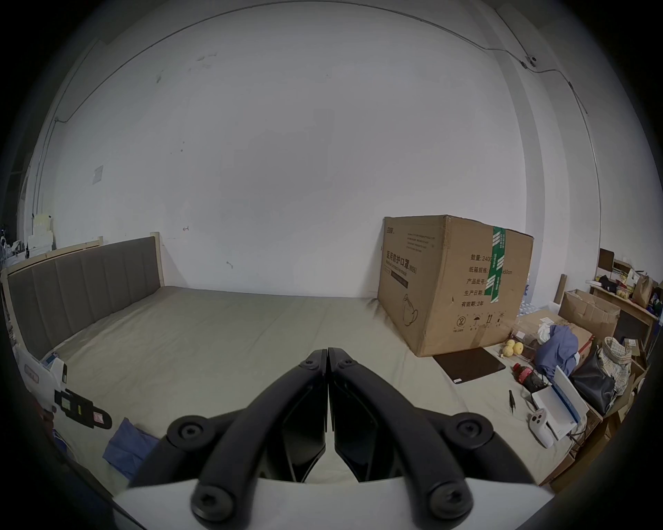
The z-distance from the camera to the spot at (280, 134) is 952 mm.
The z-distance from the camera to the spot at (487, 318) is 596 mm.
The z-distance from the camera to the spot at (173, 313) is 738 mm.
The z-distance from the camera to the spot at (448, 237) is 525 mm.
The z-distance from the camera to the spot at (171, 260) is 1070 mm.
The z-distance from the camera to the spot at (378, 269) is 1160 mm.
